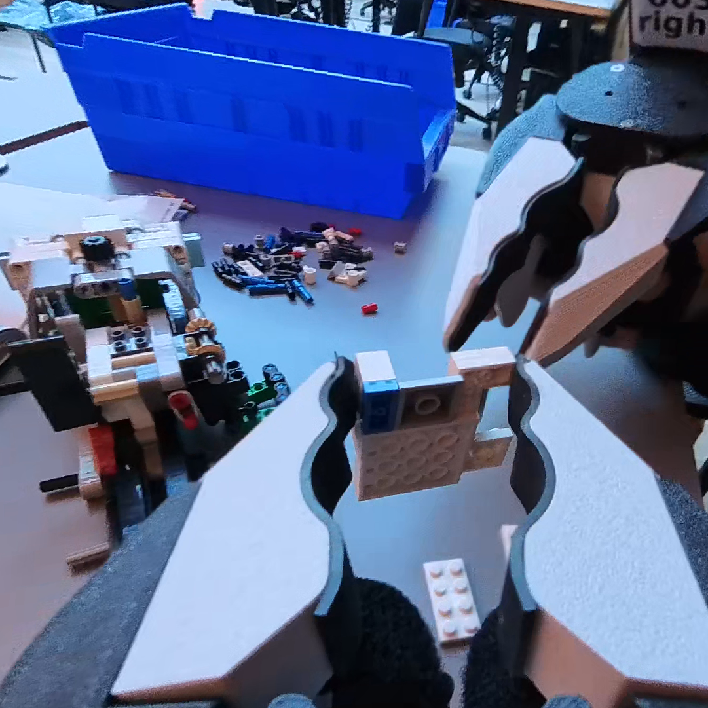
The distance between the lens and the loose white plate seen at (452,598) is 19 cm.
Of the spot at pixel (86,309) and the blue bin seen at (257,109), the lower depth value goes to the spot at pixel (86,309).
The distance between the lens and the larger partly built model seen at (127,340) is 24 cm.
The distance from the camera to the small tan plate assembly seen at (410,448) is 14 cm.
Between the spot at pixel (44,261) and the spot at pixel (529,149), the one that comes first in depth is the spot at pixel (529,149).
